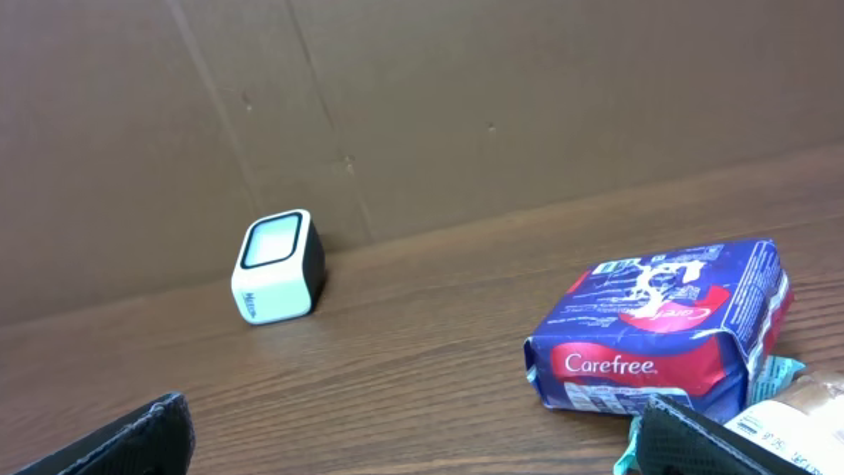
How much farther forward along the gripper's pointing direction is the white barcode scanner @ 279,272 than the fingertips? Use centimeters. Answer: Something like 38.8 centimeters.
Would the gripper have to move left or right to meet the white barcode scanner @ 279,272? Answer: Easy: left.
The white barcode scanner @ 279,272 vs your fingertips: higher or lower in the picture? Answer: In the picture, the white barcode scanner @ 279,272 appears higher than the fingertips.
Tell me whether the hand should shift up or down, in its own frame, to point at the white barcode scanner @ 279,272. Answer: Shift down.
